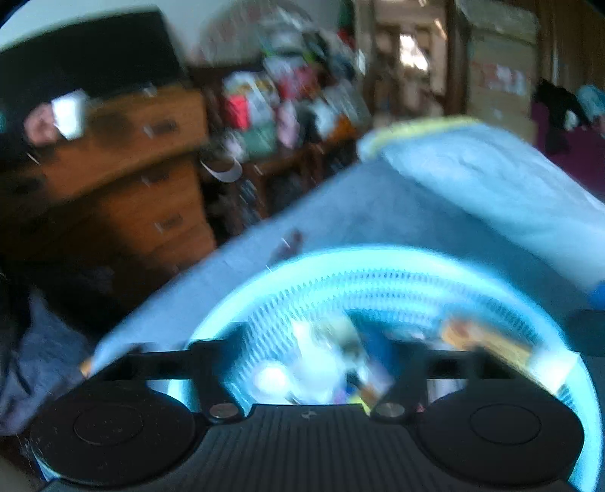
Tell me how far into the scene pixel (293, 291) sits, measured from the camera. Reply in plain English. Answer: Seen from the camera, pixel (293, 291) lies at a depth of 10.5 inches.
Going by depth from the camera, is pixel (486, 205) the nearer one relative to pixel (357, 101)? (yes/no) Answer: Yes.
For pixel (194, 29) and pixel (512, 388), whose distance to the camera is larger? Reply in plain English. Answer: Of pixel (194, 29) and pixel (512, 388), the one farther from the camera is pixel (194, 29).
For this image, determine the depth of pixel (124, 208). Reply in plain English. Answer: The camera sees pixel (124, 208) at a depth of 31.0 inches.
